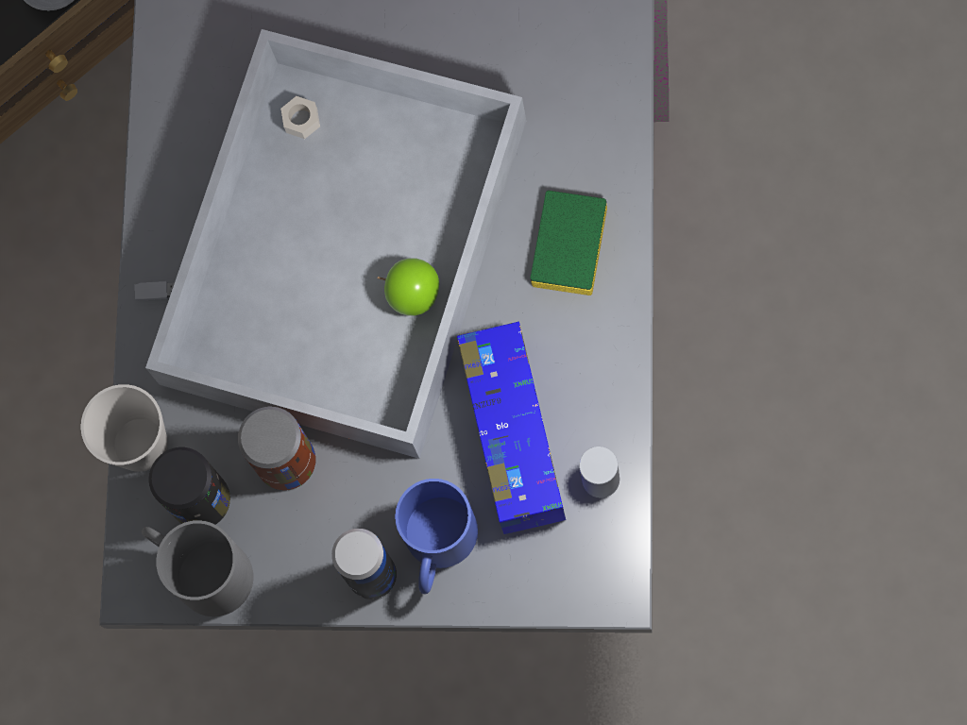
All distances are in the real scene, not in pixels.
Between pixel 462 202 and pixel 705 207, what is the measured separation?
1.032 m

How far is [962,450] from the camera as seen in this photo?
3712 millimetres

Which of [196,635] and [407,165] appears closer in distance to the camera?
[407,165]

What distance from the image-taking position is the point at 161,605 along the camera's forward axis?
9.120 feet

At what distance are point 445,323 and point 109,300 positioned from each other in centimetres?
122.7

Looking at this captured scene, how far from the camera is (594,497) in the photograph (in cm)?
277.3

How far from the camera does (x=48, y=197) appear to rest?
3914 millimetres

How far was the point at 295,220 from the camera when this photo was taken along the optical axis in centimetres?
287.3

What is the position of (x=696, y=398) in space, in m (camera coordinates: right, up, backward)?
(0.309, -0.053, -3.761)

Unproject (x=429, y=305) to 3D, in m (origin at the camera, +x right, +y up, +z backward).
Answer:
(-0.059, 0.062, -2.799)

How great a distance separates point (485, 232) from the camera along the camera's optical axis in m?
2.820

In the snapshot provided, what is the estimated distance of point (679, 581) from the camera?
3.697m

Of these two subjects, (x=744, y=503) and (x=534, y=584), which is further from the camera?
(x=744, y=503)

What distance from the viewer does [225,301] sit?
285.6 centimetres

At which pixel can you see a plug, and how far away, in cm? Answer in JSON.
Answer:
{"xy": [153, 291], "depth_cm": 286.1}

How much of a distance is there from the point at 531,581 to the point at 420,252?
15.17 inches

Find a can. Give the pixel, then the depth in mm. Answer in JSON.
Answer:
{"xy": [277, 447], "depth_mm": 2687}

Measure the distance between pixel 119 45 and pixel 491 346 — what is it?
1.319 m

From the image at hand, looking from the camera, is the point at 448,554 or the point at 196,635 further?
the point at 196,635
